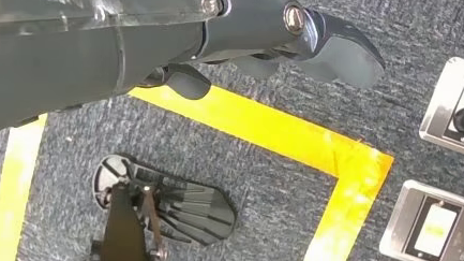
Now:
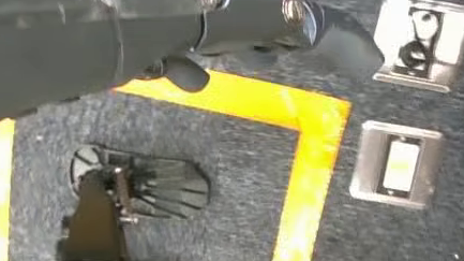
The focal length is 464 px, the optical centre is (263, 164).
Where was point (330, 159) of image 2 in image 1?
[363, 211]
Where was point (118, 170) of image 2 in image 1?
[147, 188]
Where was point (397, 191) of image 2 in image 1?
[426, 254]
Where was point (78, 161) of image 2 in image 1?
[105, 170]
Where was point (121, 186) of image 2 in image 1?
[149, 206]
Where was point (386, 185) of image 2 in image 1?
[417, 246]
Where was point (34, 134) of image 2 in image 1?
[65, 134]
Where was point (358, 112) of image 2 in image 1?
[400, 169]
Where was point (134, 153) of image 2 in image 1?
[164, 171]
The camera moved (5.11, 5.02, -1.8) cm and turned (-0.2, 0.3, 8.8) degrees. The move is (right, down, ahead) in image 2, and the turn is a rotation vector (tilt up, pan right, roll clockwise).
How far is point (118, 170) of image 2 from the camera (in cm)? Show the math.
Same point in image 1: (147, 188)
Lens distortion: small
Without the rotation = (147, 188) rotated by (0.2, -0.3, -8.8) degrees = (149, 204)
Parallax in y = 204 - 170 = 34 px
Pixels from centre = 204 - 164 = 40 px
Depth = (focal length * move down - pixels from centre * move ahead) / parallax = (464 * 5.02 - 40 * (-1.8)) / 34 = (2329.28 - (-72)) / 34 = 2401.28 / 34 = 70.6 cm
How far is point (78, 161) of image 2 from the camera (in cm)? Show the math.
Same point in image 1: (105, 170)
Lens distortion: small
Without the rotation = (105, 170) rotated by (0.2, -0.3, -8.8) degrees = (105, 193)
Parallax in y = 193 - 161 = 32 px
Pixels from centre = 193 - 164 = 29 px
Depth = (focal length * move down - pixels from centre * move ahead) / parallax = (464 * 5.02 - 29 * (-1.8)) / 32 = (2329.28 - (-52.2)) / 32 = 2381.48 / 32 = 74.4 cm
